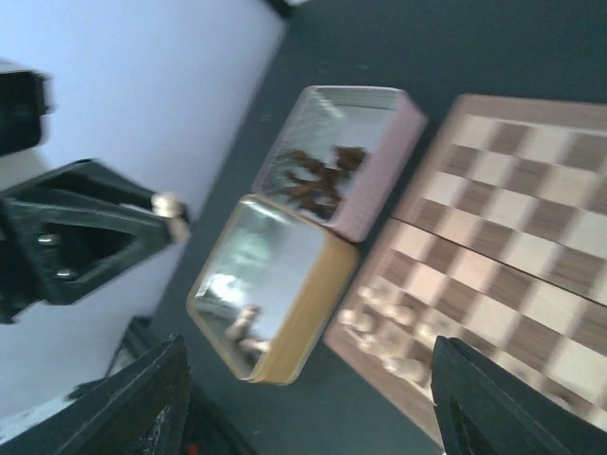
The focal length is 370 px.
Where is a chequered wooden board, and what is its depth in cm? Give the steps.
Position in the image: (515, 193)
Opposite edges: (505, 262), (562, 127)
Apparent span = √((562 - 505)² + (262 - 127)²) = 147 px
Physical span ≈ 12.0 cm
Distance = focal length × physical span / apparent span = 370 × 12.0 / 147 = 30.2 cm
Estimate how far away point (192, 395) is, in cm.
50.9
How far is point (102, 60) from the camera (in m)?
0.63
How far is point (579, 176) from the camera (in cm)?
27.4
